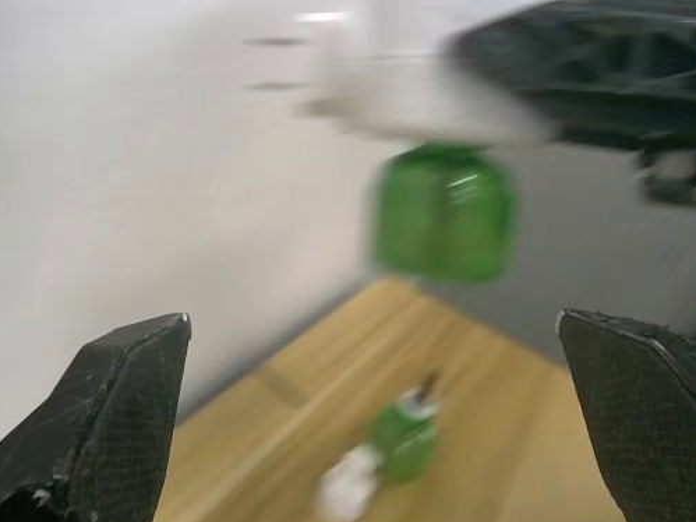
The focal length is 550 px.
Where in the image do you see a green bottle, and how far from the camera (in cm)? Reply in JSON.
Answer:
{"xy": [442, 212], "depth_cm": 14.6}

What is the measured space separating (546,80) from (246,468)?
0.909 feet

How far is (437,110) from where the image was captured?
0.130m

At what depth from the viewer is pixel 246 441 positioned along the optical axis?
33.8 cm

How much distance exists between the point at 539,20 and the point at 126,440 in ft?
0.351

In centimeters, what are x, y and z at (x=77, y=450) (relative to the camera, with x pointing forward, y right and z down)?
(5.9, -3.0, 2.1)

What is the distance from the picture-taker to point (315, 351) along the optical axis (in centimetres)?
43.8

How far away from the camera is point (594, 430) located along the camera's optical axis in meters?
0.089

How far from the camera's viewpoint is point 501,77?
120 millimetres

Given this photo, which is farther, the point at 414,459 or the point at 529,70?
the point at 414,459

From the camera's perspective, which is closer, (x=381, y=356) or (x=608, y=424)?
(x=608, y=424)

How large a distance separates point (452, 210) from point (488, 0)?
0.161ft

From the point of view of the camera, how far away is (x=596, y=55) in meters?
0.112

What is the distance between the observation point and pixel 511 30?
115 millimetres

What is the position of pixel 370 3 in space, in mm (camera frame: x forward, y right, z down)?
(128, 5, -58)

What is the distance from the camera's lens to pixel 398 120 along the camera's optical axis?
135 millimetres

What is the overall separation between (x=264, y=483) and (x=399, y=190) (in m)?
0.230

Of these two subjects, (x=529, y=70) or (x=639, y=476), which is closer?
(x=639, y=476)
